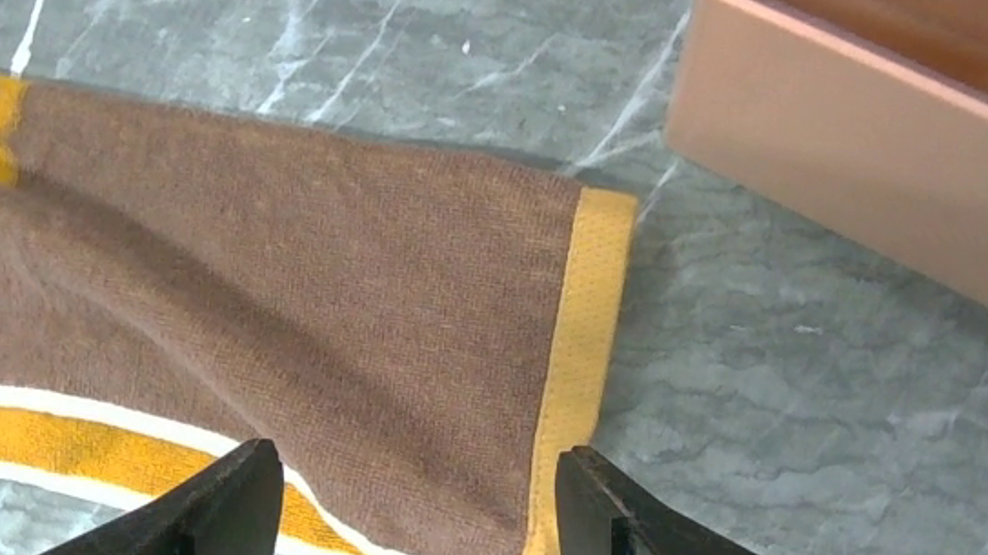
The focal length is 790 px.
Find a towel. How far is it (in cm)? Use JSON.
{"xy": [60, 284], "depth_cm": 24.5}
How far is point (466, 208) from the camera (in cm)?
21.8
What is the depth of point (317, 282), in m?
0.229
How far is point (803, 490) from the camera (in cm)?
21.2
